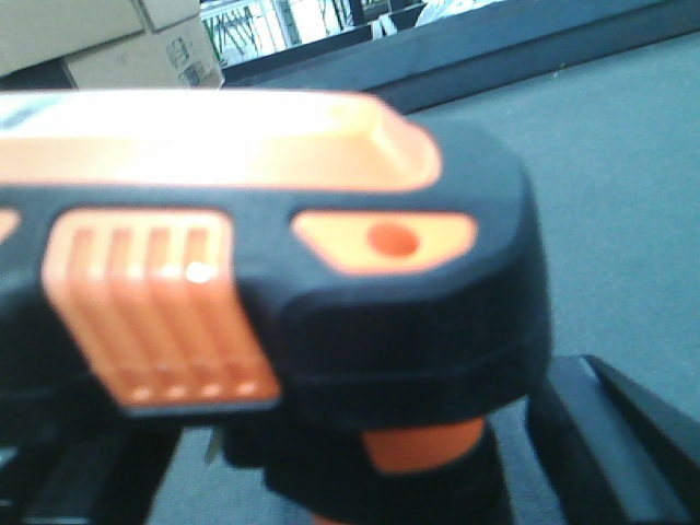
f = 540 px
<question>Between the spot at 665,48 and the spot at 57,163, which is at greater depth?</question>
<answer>spot at 665,48</answer>
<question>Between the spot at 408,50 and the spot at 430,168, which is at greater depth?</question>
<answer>spot at 408,50</answer>
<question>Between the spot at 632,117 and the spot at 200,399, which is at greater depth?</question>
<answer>spot at 632,117</answer>
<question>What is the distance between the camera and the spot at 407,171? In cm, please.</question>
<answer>6.4</answer>
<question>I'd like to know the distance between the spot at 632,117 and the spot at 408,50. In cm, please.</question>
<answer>24.2</answer>
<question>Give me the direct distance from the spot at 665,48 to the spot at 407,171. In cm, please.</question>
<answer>62.5</answer>
